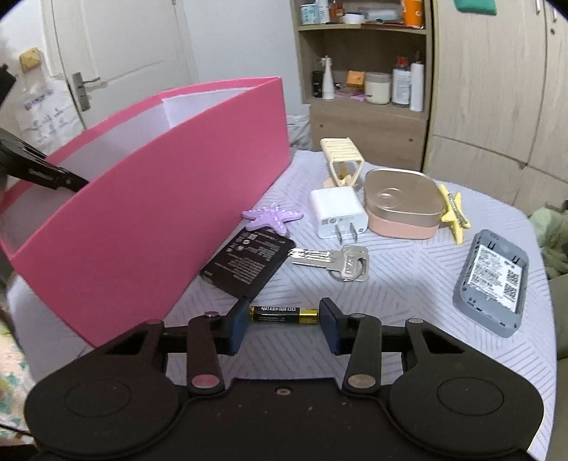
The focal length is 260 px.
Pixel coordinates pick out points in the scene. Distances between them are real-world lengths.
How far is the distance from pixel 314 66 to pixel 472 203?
0.959 metres

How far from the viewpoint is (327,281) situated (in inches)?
7.23

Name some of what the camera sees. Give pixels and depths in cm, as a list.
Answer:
- box [159, 212]: 14.7 cm
- flat black battery [248, 264]: 19.2 cm
- yellow clip [454, 212]: 19.4 cm
- purple starfish [271, 216]: 22.0 cm
- white charger [338, 210]: 20.3 cm
- grey router shell [492, 279]: 14.5 cm

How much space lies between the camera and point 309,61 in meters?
0.851

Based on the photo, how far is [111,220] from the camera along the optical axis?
0.116 metres

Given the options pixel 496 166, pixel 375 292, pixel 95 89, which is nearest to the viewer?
pixel 375 292

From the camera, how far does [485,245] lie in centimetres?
16.9

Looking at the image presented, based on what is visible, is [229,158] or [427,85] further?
[427,85]

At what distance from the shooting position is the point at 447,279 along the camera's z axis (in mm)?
163

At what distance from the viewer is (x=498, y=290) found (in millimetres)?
138

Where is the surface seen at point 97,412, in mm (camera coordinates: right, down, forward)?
(-40, 36, 38)

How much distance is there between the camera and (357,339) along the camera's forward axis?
78 mm

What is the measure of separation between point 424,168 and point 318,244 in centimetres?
83.2

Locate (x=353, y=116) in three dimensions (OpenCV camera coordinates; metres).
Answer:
(0.255, -0.467, 0.857)

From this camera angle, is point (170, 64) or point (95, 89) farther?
point (170, 64)

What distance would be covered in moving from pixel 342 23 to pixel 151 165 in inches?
39.06

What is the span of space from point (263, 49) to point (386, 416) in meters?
1.502

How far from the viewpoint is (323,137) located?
3.182 feet
